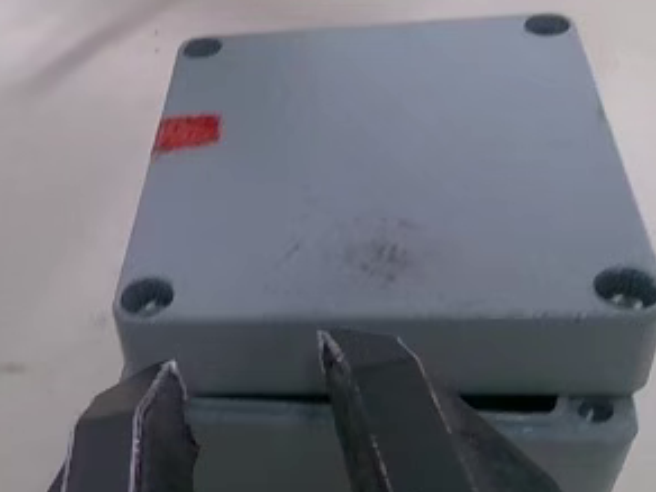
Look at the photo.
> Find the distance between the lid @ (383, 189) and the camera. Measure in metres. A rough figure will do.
Close to 0.12 m.
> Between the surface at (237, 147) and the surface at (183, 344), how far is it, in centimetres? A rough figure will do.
Straight line: 4 cm.
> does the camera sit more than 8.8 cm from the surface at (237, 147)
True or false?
true
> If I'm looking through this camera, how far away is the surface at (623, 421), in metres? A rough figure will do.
Depth: 0.11 m.
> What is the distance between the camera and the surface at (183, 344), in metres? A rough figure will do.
Estimated at 0.11 m.
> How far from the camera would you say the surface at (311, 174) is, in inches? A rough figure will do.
Depth: 5 in.
